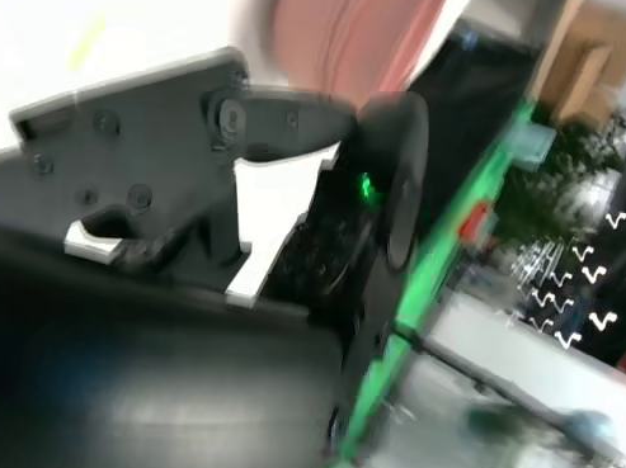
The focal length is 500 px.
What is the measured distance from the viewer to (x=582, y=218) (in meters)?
3.303

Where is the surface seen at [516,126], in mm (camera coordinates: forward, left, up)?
(1024, -430, 229)

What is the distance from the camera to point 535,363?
174.5 centimetres

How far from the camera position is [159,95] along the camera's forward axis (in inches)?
3.38

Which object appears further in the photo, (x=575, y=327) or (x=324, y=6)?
(x=575, y=327)

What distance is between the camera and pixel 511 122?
1.016 metres

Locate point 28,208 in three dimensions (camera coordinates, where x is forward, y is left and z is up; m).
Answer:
(0.076, 0.041, 0.004)

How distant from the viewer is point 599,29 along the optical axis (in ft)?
6.068

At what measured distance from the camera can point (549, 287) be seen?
3452 millimetres

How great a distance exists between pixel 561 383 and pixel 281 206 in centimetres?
162.9

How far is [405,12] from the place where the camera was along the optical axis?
0.910 feet

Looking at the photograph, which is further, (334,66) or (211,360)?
(334,66)

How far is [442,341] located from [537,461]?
1.570 ft

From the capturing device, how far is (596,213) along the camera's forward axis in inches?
128.83

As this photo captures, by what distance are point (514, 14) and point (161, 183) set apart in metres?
2.081

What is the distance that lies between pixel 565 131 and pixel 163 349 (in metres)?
3.617

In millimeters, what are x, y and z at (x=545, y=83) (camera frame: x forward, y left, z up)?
(2027, -984, 641)

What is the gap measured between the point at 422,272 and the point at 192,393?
0.873m

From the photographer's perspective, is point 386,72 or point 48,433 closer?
point 48,433

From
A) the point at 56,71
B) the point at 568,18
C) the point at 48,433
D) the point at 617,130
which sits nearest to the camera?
the point at 48,433

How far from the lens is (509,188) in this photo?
3.394 meters

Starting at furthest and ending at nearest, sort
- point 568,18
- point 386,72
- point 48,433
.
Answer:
point 568,18 → point 386,72 → point 48,433

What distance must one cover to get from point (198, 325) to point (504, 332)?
6.212ft
